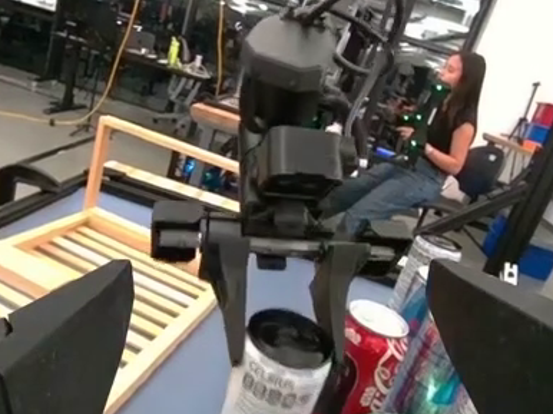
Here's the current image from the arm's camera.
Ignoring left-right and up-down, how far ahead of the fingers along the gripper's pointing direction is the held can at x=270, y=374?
Looking down the gripper's axis, the fingertips are behind the held can at x=270, y=374 by 4.6 in.
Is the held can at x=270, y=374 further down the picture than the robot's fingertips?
Yes.
